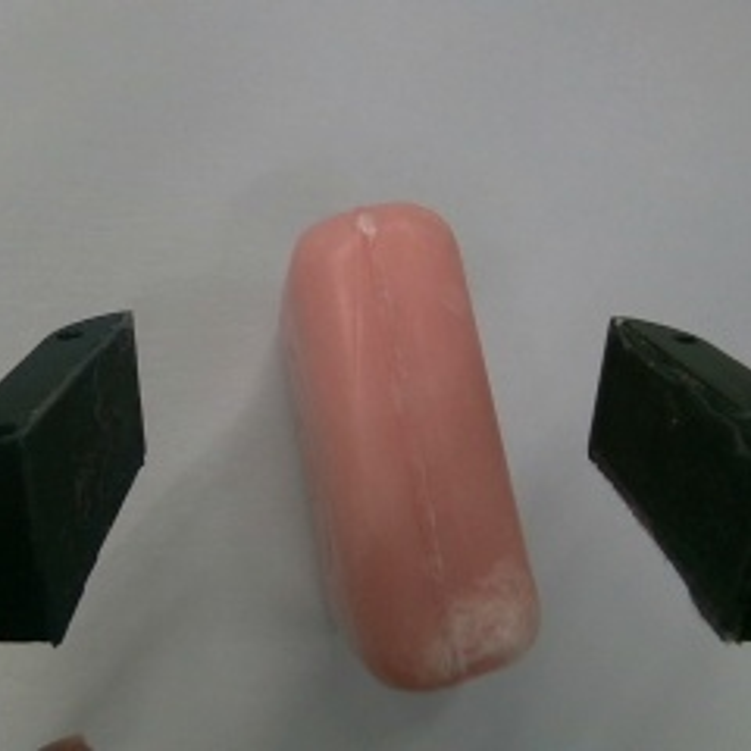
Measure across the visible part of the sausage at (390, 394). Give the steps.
Real span: about 7.5 cm
Endpoints: (352, 212), (451, 684)
Span in pixels = sqrt((451 - 352)^2 + (684 - 212)^2) = 482 px
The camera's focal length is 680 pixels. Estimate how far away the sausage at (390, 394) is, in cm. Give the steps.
Depth = focal length * real span / span in pixels = 680 * 7.5 / 482 = 10.6 cm
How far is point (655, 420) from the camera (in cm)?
9.3
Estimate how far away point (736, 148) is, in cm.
18.3
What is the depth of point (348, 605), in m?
0.11
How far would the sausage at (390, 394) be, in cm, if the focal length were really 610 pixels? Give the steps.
Depth = focal length * real span / span in pixels = 610 * 7.5 / 482 = 9.5 cm
